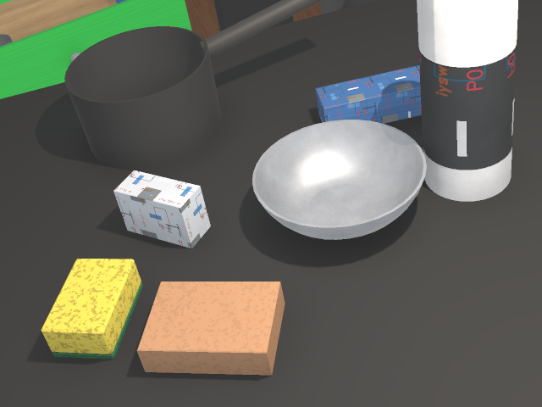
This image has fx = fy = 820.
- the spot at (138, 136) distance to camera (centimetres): 91
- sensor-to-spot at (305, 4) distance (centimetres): 97
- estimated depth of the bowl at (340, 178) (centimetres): 87
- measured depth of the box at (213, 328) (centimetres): 70
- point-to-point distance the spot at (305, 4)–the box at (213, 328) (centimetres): 45
